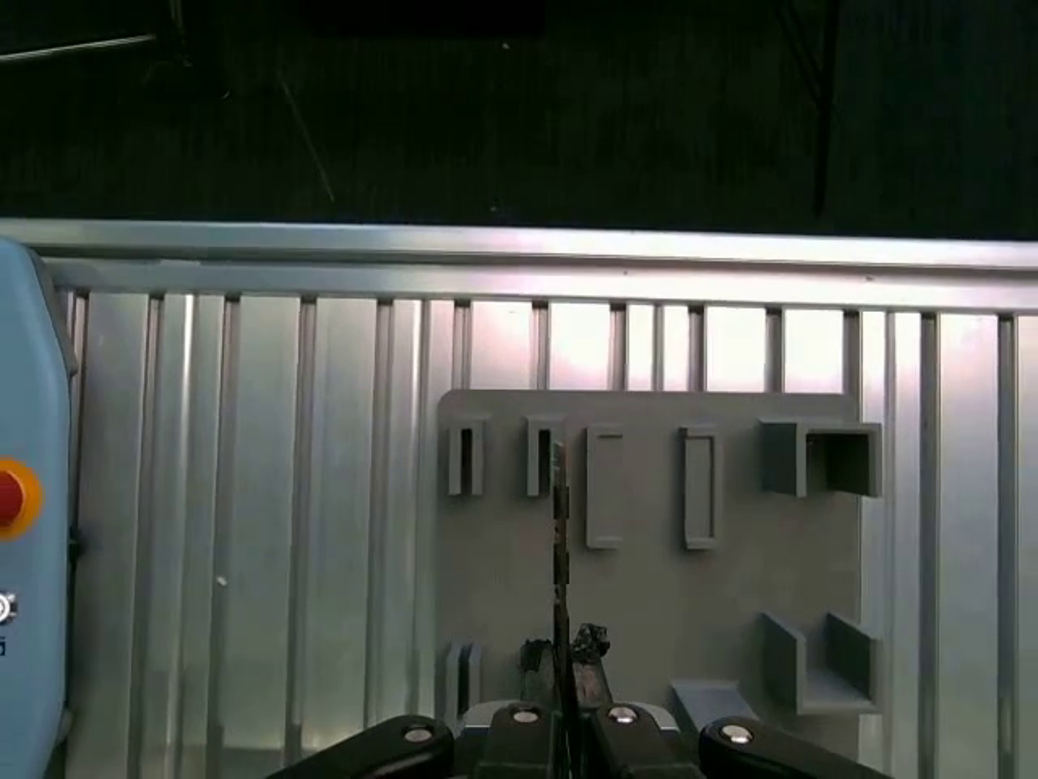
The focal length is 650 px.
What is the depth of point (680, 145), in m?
1.12
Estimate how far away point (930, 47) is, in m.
1.14
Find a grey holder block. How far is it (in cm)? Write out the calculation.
Pixel: (802, 458)
Endpoints: (763, 459), (881, 459)
Span in pixels = 881 − 763 = 118 px
True span ≈ 5.1 cm
Distance = focal length × true span / span in pixels = 650 × 5.1 / 118 = 28.1 cm
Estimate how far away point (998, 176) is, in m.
1.12
